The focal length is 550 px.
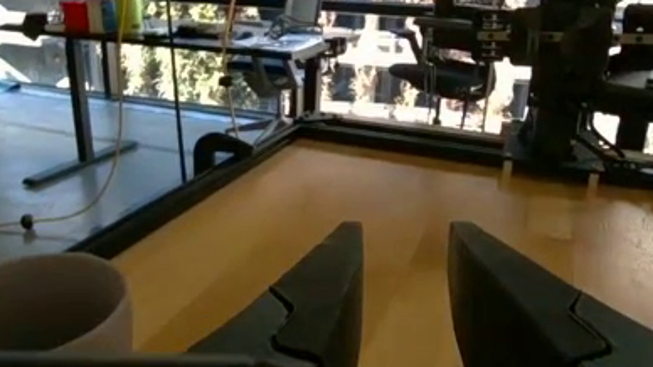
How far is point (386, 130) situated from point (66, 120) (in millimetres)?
3785

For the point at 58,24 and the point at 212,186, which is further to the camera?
the point at 58,24

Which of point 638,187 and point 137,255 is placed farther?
point 638,187

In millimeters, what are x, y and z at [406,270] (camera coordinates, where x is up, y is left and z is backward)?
(-75, -70, -481)

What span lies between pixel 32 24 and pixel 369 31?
5.690 ft

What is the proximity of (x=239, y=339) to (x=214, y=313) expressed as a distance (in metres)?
0.366

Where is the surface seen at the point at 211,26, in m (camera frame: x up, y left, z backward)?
(0.737, 0.538, -2.516)

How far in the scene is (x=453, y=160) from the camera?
0.765m

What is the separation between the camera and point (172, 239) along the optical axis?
51.8cm

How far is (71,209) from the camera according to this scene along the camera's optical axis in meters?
2.665

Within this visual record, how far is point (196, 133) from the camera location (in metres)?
3.555

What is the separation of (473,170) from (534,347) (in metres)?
0.689

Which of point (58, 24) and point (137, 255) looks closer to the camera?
point (137, 255)

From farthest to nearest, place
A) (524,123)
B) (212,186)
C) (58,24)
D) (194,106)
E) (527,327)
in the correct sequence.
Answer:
(194,106) → (58,24) → (524,123) → (212,186) → (527,327)

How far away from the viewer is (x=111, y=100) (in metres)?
4.033

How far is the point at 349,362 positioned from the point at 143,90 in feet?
13.479

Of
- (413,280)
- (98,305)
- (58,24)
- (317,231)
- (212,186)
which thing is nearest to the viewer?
(98,305)

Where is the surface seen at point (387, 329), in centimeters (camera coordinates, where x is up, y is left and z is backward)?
(-10.5, -4.5, -40.2)

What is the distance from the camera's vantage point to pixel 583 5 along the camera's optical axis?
1.799ft

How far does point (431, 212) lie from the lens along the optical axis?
0.600 m

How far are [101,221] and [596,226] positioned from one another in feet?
7.842

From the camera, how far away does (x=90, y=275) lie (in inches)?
11.42

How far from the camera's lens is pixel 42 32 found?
2451 mm
